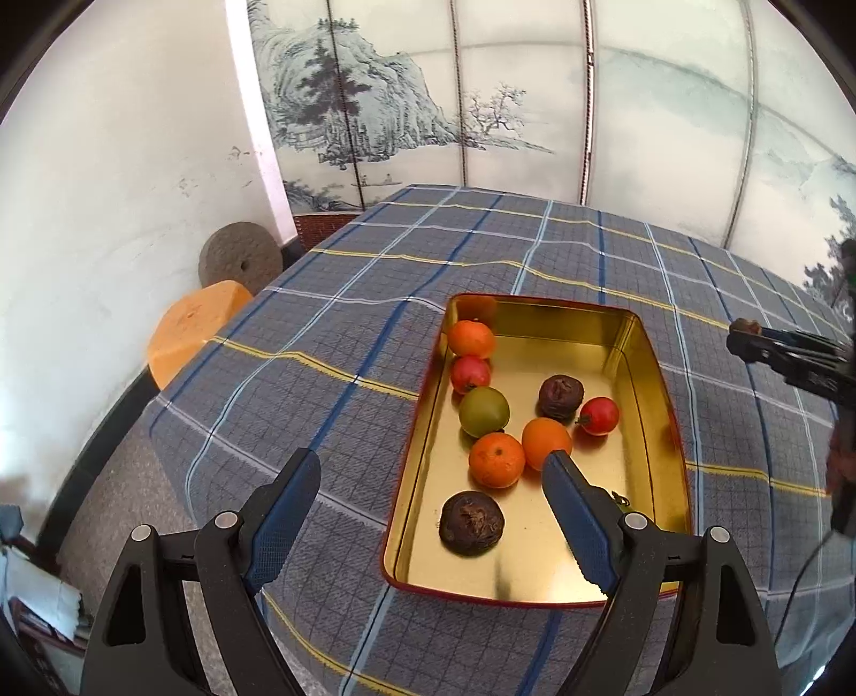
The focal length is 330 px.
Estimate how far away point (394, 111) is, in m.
0.978
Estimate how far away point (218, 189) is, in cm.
116.6
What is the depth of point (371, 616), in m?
0.156
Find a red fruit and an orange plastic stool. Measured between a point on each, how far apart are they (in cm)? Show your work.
Red fruit: at (471, 373), depth ≈ 24.6 cm
Orange plastic stool: at (191, 322), depth ≈ 67.3 cm
Difference across the image ≈ 64.4 cm
Depth difference = 67.3 - 24.6 = 42.7 cm
Total distance = √(difference across the image² + depth difference²) = √(64.4² + 42.7²) = 77.3 cm
